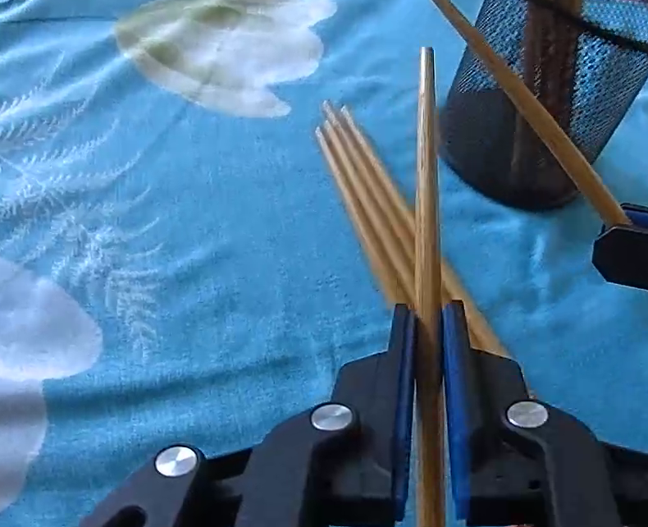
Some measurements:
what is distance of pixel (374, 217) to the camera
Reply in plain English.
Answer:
Pixel (374, 217) sits 8.0 in from the camera.
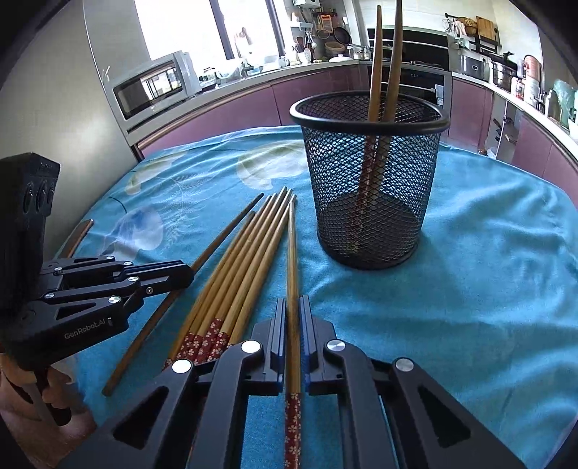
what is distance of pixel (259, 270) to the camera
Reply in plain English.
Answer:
Pixel (259, 270) sits 6.0 in from the camera.
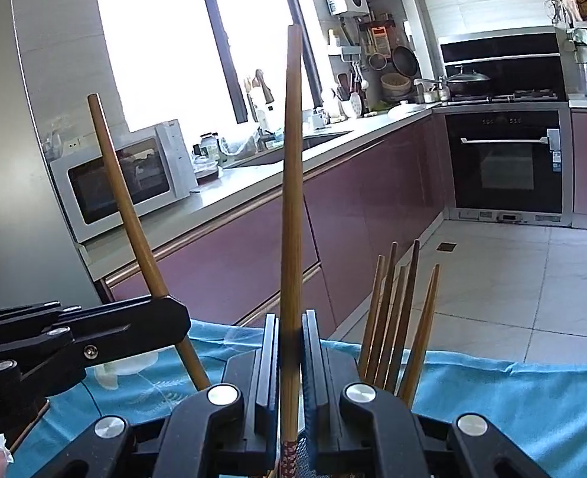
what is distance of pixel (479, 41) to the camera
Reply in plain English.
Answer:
Pixel (479, 41) sits 80.5 in from the camera.
